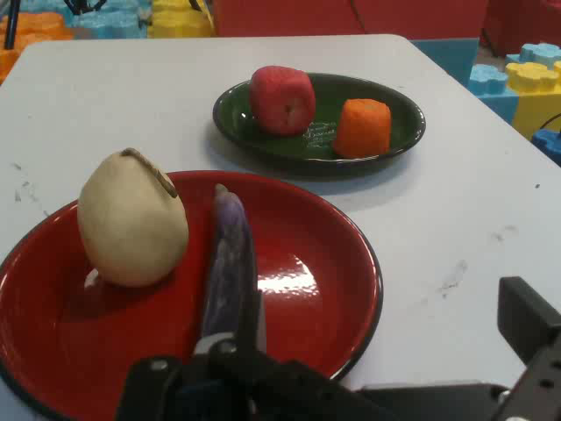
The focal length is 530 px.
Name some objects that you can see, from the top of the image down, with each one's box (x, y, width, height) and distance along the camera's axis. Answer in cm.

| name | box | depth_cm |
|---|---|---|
| yellow toy block | [151, 10, 63, 28] | 109.3 |
| blue toy block | [72, 11, 74, 28] | 104.8 |
| blue toy block | [411, 39, 68, 47] | 124.6 |
| blue toy block | [507, 43, 54, 27] | 146.4 |
| yellow toy block | [506, 61, 55, 79] | 136.0 |
| blue toy block | [468, 64, 51, 60] | 132.1 |
| red apple | [250, 66, 66, 69] | 54.3 |
| green oval plate | [213, 74, 213, 100] | 54.8 |
| orange carrot piece | [332, 99, 59, 60] | 51.3 |
| beige pear-shaped object | [77, 148, 111, 139] | 33.1 |
| red plate | [0, 171, 382, 250] | 32.5 |
| purple eggplant | [201, 184, 58, 154] | 32.8 |

